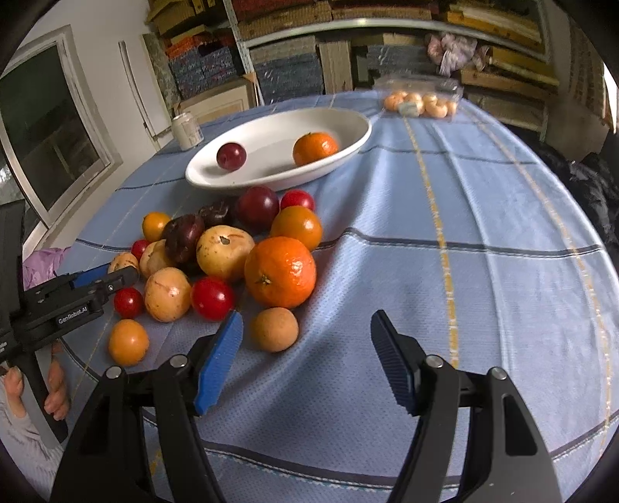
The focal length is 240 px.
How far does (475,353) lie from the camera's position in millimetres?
109

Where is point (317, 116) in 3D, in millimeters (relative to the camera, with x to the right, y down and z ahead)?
(20, -237, 360)

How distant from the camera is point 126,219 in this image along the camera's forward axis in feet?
1.08

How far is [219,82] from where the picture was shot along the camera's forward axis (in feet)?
4.05

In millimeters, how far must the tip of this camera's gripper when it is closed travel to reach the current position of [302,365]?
30

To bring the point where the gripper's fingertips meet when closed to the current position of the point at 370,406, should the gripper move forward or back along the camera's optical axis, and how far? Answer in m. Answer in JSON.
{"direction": "back", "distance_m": 0.022}

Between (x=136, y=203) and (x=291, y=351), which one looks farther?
(x=136, y=203)

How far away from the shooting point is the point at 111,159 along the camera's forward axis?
1043 mm

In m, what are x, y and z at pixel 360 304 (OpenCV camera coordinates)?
(0.036, 0.033, 0.152)

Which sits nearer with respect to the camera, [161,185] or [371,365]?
[371,365]

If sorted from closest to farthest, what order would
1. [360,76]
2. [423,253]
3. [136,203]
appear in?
[423,253]
[136,203]
[360,76]

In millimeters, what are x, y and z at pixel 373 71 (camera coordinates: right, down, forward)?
(381, -1034, 1007)

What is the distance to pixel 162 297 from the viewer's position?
0.503 ft

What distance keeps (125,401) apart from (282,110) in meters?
0.64

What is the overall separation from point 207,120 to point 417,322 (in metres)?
1.66

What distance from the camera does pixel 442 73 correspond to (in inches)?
31.67

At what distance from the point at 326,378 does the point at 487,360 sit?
4.01 inches

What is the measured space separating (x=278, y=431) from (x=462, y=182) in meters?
0.28

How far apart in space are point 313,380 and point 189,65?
1.93 m

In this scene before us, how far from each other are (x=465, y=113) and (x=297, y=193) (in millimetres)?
460

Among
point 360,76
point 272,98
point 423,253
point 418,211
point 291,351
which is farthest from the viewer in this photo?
point 272,98

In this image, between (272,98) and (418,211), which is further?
(272,98)

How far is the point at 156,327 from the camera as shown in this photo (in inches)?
6.70

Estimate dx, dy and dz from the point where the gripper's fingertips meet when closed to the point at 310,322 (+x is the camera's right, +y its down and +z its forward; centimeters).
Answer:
(0.2, 0.6, 1.8)

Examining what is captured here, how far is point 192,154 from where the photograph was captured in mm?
458

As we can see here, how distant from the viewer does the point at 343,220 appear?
20.7 centimetres

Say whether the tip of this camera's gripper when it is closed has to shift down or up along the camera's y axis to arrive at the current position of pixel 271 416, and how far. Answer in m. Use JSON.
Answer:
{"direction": "down", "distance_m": 0.057}
